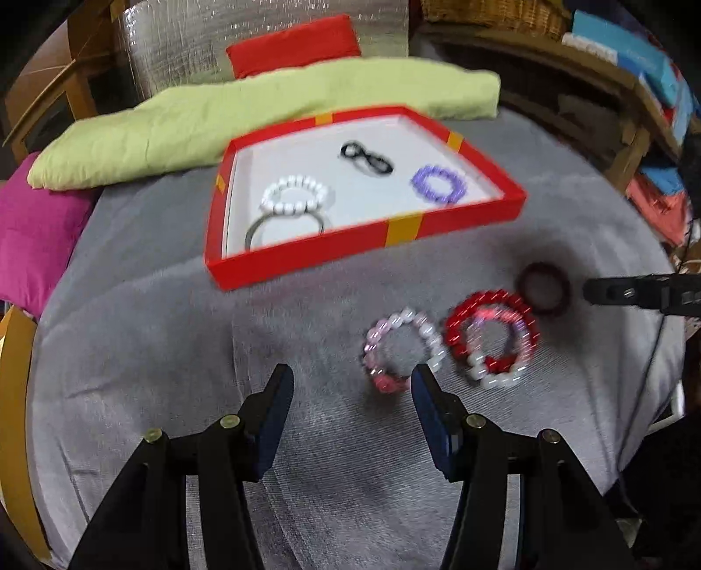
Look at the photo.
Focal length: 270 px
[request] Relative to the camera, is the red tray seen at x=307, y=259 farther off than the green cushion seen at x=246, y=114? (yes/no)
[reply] No.
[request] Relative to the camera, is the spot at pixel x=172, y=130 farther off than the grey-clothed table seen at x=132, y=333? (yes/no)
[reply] Yes.
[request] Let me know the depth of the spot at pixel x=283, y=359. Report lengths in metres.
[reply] About 0.152 m.
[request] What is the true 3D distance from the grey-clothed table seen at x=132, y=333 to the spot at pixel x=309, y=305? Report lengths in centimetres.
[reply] About 15.6 cm.
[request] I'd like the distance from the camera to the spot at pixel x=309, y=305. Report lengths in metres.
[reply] About 0.171 m.
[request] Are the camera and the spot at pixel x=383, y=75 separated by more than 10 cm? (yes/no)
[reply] Yes.
